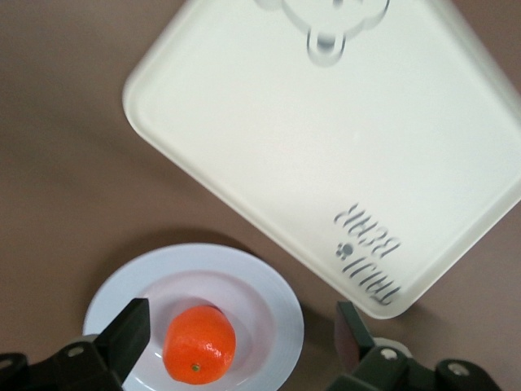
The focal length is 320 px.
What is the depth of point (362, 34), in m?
0.283
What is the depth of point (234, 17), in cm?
26.6
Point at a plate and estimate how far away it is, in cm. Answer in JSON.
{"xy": [273, 297], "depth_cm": 32.1}
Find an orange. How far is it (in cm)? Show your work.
Pixel: (200, 345)
Opposite edges: (164, 344), (235, 344)
Apparent span = 235 − 164 = 71 px
Real span ≈ 6.9 cm
Depth = focal length × real span / apparent span = 320 × 6.9 / 71 = 31.1 cm
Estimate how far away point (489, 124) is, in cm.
32.0
